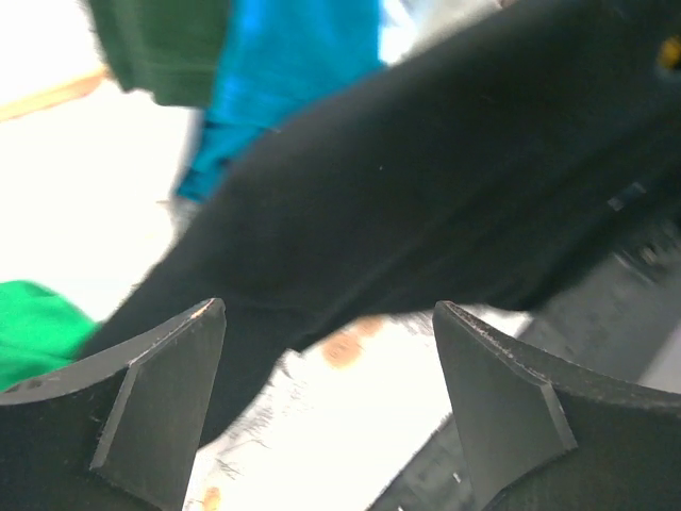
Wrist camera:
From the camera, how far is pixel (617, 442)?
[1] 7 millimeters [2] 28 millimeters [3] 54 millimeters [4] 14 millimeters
3
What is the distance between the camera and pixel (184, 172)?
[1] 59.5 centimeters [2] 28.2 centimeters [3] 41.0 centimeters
3
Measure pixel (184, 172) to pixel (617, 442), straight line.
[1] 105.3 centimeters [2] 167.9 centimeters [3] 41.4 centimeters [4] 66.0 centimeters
3
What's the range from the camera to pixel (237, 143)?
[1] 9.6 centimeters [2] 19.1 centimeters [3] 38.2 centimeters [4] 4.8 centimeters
3
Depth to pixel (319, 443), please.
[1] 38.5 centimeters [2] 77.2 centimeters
1
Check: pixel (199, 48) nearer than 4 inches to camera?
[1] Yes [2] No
2
